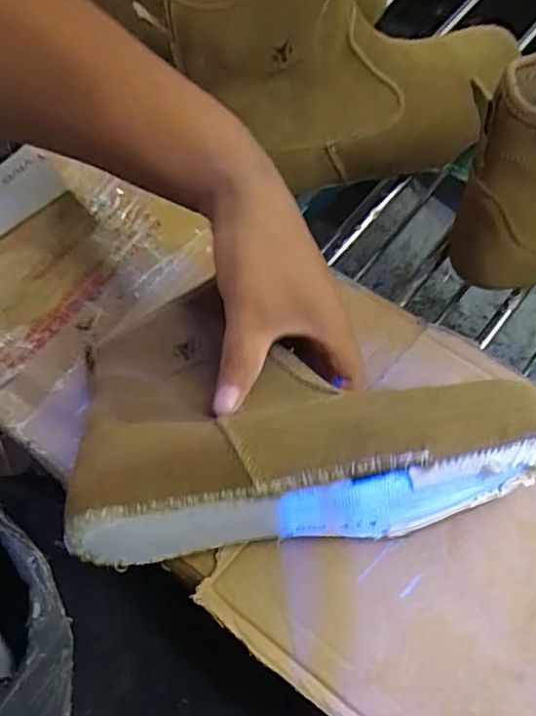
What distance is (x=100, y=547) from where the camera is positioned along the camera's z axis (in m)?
0.287

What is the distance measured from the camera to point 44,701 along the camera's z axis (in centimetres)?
22.3

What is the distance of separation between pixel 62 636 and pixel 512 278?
385mm

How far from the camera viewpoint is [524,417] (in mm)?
261

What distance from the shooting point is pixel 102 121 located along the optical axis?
1.011 feet

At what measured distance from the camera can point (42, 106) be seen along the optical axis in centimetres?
32.4

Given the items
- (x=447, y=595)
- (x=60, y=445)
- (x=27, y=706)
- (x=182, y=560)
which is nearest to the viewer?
(x=27, y=706)

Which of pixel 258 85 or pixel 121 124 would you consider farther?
pixel 258 85

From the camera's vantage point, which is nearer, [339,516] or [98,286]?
[339,516]

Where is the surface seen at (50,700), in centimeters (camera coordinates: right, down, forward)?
(-9.9, 15.8, 22.8)

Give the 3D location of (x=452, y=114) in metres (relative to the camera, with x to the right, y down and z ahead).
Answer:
(0.149, -0.175, 0.489)

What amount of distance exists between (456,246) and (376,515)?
247 millimetres

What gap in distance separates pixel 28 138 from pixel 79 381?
0.478ft

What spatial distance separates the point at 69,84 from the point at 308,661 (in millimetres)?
311

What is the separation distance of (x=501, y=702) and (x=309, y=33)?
440 mm

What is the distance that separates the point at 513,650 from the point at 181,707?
264mm

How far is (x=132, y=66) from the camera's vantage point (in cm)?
29.1

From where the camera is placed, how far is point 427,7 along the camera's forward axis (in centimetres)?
74.6

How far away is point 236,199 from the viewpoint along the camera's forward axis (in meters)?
0.300

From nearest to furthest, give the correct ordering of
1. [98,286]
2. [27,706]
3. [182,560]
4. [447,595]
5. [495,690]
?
[27,706] < [495,690] < [447,595] < [182,560] < [98,286]

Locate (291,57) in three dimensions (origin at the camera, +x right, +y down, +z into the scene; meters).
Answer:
(0.020, -0.190, 0.445)

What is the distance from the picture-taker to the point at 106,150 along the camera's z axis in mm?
326

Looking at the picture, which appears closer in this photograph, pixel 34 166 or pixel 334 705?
pixel 334 705
